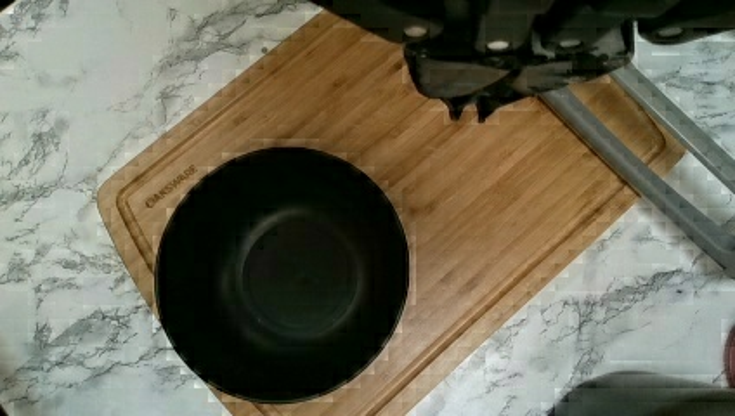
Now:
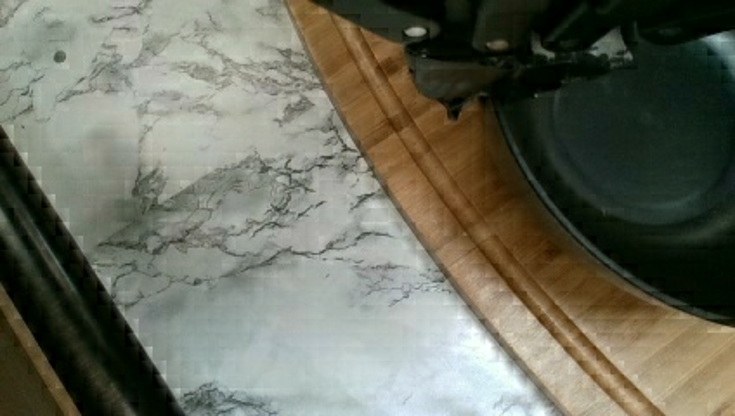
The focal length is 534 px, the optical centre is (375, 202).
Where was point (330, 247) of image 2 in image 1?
[141, 358]
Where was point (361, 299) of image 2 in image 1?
[158, 386]
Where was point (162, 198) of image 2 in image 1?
[49, 340]
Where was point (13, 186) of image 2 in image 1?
out of view
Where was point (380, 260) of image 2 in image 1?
[168, 363]
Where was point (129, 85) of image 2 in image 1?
[29, 276]
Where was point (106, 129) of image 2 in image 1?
[18, 302]
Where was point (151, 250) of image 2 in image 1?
[46, 370]
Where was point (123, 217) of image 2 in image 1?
[30, 352]
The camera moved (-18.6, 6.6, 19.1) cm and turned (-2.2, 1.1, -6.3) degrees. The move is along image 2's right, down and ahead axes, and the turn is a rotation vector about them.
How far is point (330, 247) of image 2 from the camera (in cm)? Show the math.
Match in image 1: (141, 358)
Lens distortion: small
With the camera's turn undone = (141, 358) rotated by (2.2, -1.1, 6.3) degrees = (116, 310)
Shift in x = 116 - 330 = -214 px
Pixels from centre = 116 - 375 = -259 px
Depth = (focal length · move right - pixels from centre · move ahead) / shift = (534 · (-18.6) - (-259) · 19.1) / (-214) = (-9932.4 - (-4946.9)) / (-214) = -4985.5 / (-214) = 23.3 cm
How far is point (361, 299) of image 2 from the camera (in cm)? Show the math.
Match in image 1: (158, 386)
Lens distortion: small
With the camera's turn undone = (158, 386) rotated by (2.2, -1.1, 6.3) degrees = (131, 340)
Shift in x = 131 - 361 = -230 px
Pixels from centre = 131 - 375 = -244 px
Depth = (focal length · move right - pixels from centre · move ahead) / shift = (534 · (-18.6) - (-244) · 19.1) / (-230) = (-9932.4 - (-4660.4)) / (-230) = -5272 / (-230) = 22.9 cm
